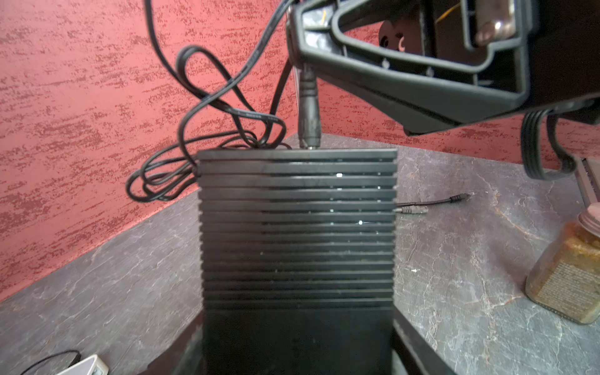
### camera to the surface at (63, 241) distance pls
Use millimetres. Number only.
418

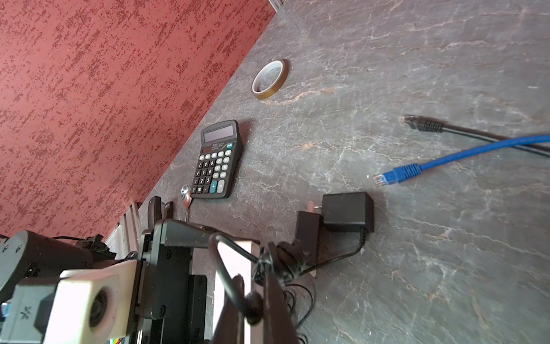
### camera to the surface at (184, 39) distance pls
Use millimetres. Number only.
623

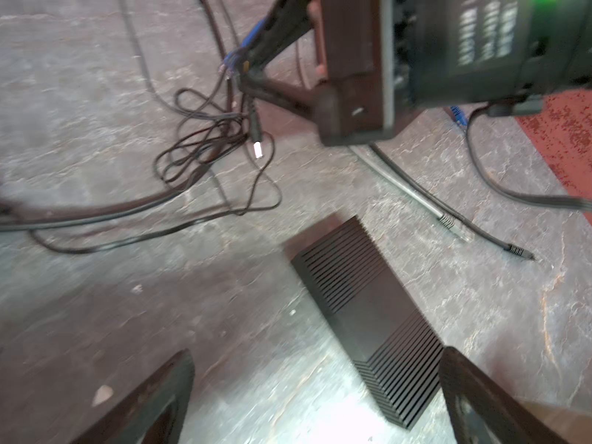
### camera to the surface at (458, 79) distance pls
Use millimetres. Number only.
81

